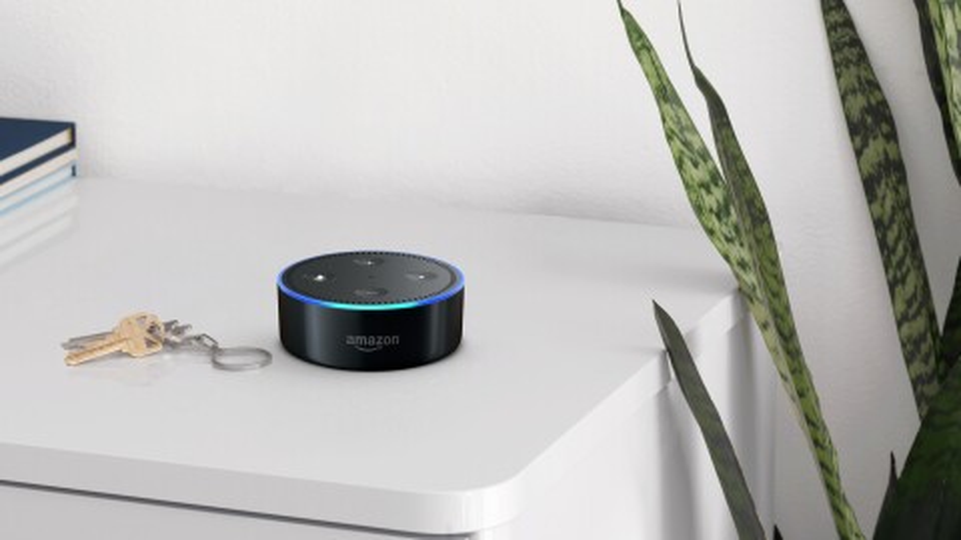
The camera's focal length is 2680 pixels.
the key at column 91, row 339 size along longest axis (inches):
2
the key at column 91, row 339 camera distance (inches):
48
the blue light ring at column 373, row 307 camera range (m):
1.19
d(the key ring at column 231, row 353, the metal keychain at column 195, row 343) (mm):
23
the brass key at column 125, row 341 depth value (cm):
121
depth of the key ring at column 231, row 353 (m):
1.22
